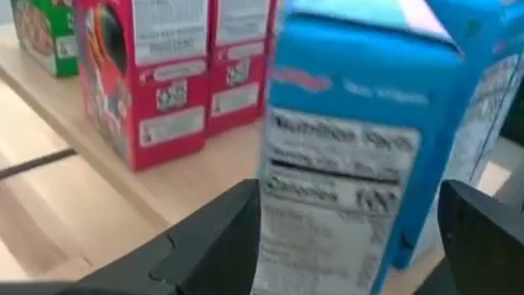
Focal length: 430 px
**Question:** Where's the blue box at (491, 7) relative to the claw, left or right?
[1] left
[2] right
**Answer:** 2

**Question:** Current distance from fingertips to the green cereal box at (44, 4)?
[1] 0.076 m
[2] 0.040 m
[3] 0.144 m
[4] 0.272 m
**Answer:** 4

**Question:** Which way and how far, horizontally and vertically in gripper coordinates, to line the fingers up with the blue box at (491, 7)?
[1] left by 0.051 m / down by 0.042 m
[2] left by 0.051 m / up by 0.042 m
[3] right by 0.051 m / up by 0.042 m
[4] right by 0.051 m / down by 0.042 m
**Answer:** 3

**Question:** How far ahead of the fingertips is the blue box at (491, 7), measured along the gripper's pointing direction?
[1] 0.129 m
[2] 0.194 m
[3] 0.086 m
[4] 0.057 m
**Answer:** 4

